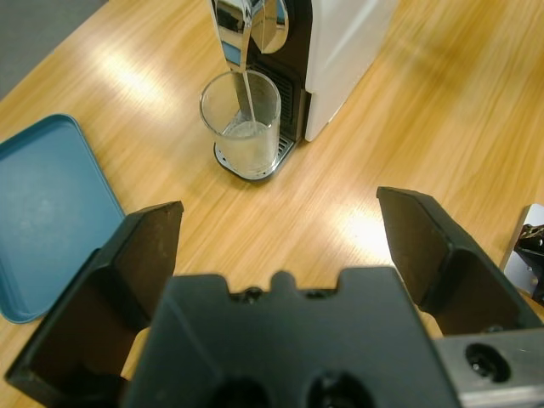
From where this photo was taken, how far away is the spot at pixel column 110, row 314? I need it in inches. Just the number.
3.0

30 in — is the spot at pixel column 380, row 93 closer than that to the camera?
Yes

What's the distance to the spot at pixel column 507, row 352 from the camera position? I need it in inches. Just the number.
1.8

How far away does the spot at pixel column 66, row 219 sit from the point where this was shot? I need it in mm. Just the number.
309

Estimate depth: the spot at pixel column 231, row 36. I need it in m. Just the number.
0.177

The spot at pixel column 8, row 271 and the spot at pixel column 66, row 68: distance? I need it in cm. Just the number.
29.9

